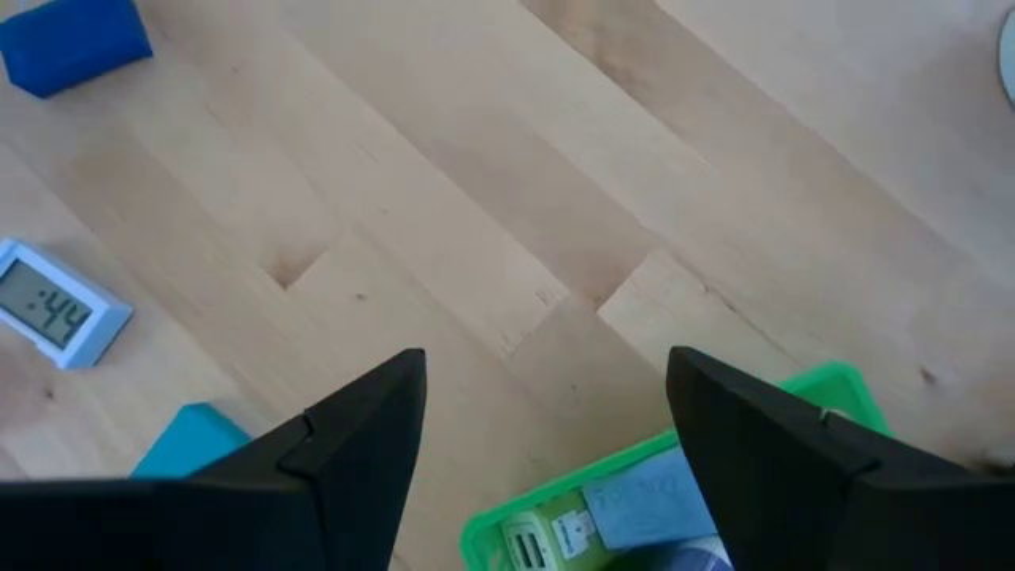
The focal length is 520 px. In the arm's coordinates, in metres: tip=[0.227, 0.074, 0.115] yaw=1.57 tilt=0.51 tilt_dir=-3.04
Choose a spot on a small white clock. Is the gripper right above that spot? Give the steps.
Small white clock: pixel (57, 308)
Where the gripper would land: (543, 366)
Gap right in the picture ≈ -0.224 m
Gap up in the picture ≈ 0.024 m
Picture right, in the arm's axes = (cos(yaw), sin(yaw)) = (cos(1.57), sin(1.57)) = (0.001, 1.000)
Picture up, in the arm's axes = (-sin(yaw), cos(yaw)) = (-1.000, 0.001)
Move = gap right × picture right + gap up × picture up = -0.224 × (0.001, 1.000) + 0.024 × (-1.000, 0.001) = (-0.024, -0.224) m
Goal = tip + move = (0.227, 0.074) + (-0.024, -0.224) = (0.203, -0.150) m
Distance to move = √((-0.024)² + (-0.224)²) = 0.225 m
Lined up (within 0.02 m)? 0.225 ≥ 0.02, so no
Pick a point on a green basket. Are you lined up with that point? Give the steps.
Green basket: pixel (830, 386)
Where the gripper would land: (543, 366)
Gap right in the picture ≈ 0.101 m
Gap up in the picture ≈ -0.007 m
Picture right, in the arm's axes = (cos(yaw), sin(yaw)) = (cos(1.57), sin(1.57)) = (0.001, 1.000)
Picture up, in the arm's axes = (-sin(yaw), cos(yaw)) = (-1.000, 0.001)
Move = gap right × picture right + gap up × picture up = 0.101 × (0.001, 1.000) + (-0.007) × (-1.000, 0.001) = (0.007, 0.101) m
Goal = tip + move = (0.227, 0.074) + (0.007, 0.101) = (0.234, 0.175) m
Distance to move = √(0.007² + 0.101²) = 0.101 m
Lined up (within 0.02 m)? 0.101 ≥ 0.02, so no
